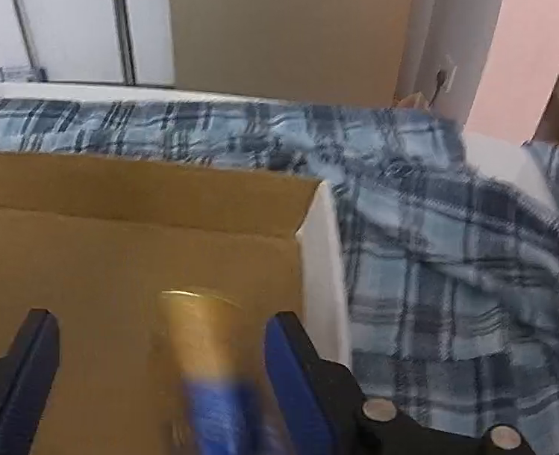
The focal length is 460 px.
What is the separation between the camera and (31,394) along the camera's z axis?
8.2 cm

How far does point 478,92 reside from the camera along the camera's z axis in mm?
1095

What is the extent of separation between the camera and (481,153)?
332 millimetres

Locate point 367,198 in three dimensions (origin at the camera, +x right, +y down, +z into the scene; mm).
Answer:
(53, -17, 271)

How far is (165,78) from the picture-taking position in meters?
1.551

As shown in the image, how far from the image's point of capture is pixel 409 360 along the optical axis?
207 millimetres

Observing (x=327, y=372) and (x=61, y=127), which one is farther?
(x=61, y=127)

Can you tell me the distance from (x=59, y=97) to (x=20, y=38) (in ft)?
4.818

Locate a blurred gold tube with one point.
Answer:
(219, 421)

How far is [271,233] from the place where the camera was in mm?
240

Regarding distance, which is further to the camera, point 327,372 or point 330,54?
point 330,54

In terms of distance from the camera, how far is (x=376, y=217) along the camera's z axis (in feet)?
0.865

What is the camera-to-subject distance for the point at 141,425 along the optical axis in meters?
0.166

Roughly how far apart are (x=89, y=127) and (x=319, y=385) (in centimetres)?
25.9

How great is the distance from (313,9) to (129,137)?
731mm

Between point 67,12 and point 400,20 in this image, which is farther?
point 67,12

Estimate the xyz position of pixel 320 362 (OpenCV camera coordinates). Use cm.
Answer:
(1.0, 2.9, 9.8)

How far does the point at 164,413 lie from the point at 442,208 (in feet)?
0.628
